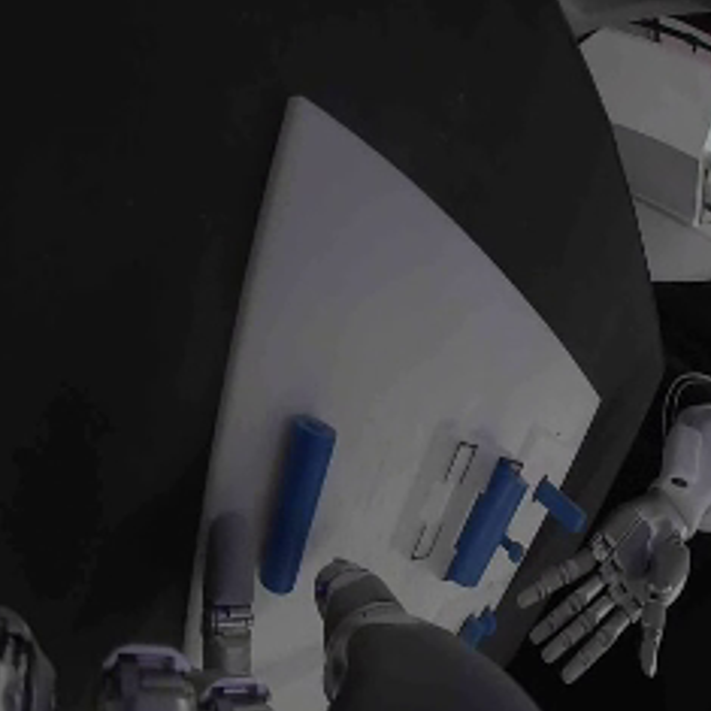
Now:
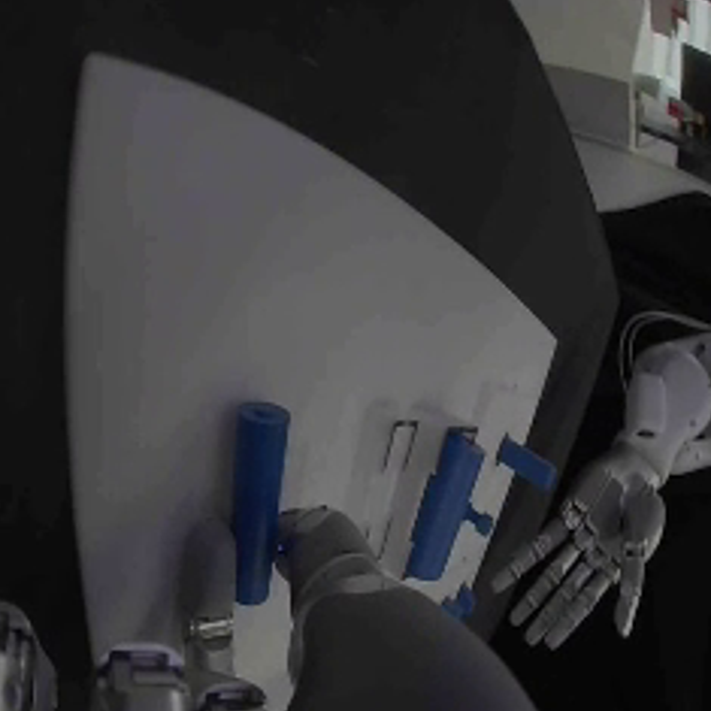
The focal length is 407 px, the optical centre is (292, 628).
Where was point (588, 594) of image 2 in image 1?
[606, 631]
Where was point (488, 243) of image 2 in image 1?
[550, 300]
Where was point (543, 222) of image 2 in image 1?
[598, 289]
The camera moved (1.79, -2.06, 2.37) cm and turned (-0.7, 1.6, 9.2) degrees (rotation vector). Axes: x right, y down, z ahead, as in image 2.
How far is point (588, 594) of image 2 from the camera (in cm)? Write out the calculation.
Same point in image 1: (606, 631)
Lens distortion: too large to triangulate
Estimated depth ≈ 30.4 cm
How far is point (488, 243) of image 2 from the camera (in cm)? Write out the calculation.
Same point in image 1: (550, 300)
Lens distortion: too large to triangulate
Estimated depth ≈ 12.7 cm
